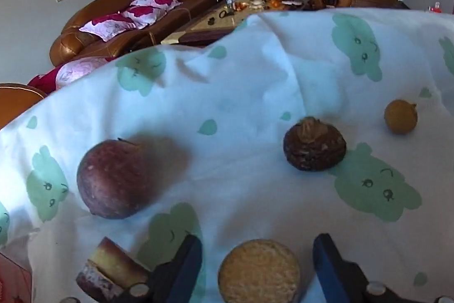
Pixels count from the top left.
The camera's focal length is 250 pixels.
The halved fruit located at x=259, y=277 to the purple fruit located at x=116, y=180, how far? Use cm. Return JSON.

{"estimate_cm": 9.4}

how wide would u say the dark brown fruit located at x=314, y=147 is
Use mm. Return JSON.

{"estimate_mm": 37}

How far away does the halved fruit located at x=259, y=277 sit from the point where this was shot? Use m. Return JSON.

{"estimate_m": 0.093}

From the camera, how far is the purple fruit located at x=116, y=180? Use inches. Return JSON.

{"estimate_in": 5.0}

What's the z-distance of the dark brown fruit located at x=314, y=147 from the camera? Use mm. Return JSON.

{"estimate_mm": 145}

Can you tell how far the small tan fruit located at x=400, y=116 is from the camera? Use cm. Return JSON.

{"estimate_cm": 15.7}

